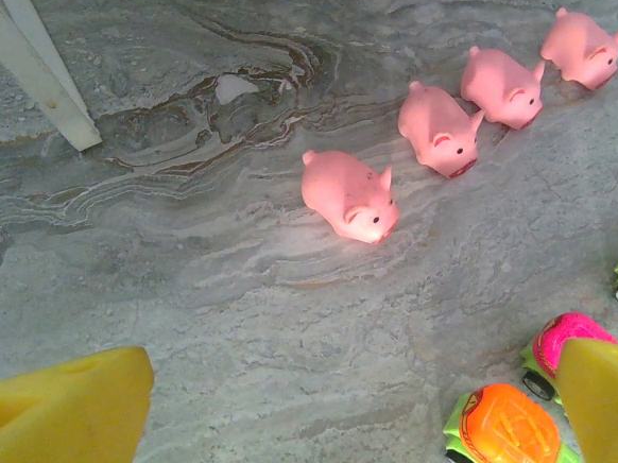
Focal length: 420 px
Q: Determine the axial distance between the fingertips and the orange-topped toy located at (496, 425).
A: 0.9in
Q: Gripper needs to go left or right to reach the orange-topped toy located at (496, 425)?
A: right
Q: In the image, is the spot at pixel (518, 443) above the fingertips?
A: no
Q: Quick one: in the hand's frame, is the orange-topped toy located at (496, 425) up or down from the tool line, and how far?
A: down: 2.0in
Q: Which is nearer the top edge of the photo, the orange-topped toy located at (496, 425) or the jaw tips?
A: the jaw tips
